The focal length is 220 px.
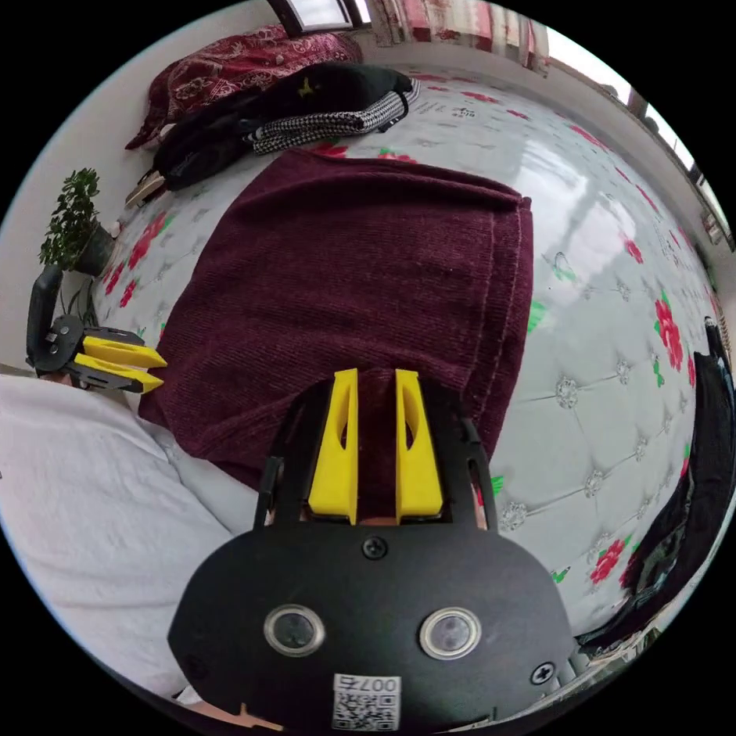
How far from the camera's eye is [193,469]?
0.22 m

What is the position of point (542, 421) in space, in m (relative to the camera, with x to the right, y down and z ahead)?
(0.178, 0.052, 0.178)

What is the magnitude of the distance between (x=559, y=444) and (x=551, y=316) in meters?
0.14

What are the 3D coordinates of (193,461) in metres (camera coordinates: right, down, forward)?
(-0.233, 0.121, 0.221)

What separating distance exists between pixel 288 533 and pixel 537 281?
314mm

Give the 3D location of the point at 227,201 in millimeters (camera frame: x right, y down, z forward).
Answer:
(-294, -354, 329)

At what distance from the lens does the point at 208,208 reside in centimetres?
33.8

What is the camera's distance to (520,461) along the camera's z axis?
174 mm

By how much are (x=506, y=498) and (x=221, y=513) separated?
1.087 ft

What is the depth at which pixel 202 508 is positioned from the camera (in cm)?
20.5

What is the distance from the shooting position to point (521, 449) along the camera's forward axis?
6.94 inches

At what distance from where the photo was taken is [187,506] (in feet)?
0.67

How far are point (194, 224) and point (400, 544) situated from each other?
60.6 cm

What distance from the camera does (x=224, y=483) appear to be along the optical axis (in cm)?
20.9

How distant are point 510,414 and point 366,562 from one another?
0.660 ft

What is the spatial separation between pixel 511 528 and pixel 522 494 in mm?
39

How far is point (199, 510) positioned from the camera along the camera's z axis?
20.4cm

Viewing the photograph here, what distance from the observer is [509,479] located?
6.80 inches
